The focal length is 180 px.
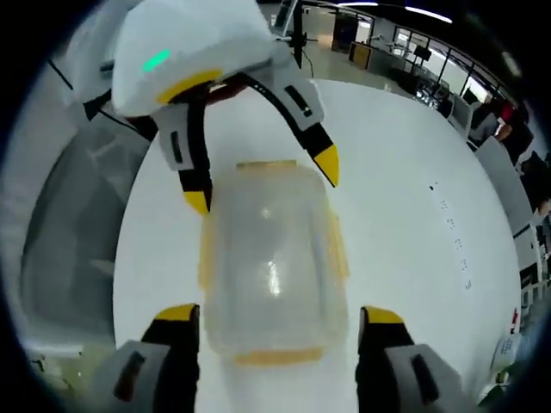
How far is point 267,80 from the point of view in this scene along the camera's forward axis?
0.089 m

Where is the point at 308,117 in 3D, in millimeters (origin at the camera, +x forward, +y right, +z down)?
(111, 22, -72)

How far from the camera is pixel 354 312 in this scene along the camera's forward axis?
17.8 cm

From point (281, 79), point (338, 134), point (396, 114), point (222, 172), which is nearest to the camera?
point (281, 79)

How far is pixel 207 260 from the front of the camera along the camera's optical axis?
0.675 feet

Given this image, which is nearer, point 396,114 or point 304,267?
point 304,267

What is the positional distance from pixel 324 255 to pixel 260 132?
25.0 centimetres

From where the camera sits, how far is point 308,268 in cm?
20.2

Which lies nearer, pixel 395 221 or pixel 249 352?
pixel 249 352

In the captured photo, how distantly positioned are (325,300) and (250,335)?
0.093m

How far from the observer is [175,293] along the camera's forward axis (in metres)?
0.186

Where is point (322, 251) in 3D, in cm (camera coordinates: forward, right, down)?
(21.2, 5.5, 3.8)

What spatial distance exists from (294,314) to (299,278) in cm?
4.2

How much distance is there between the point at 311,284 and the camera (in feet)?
0.636

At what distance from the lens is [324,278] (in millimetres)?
197

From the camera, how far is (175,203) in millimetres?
244

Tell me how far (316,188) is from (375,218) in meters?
0.098

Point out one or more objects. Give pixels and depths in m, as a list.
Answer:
- container (269,257): 0.208 m
- latches (207,254): 0.209 m
- table (414,206): 0.243 m
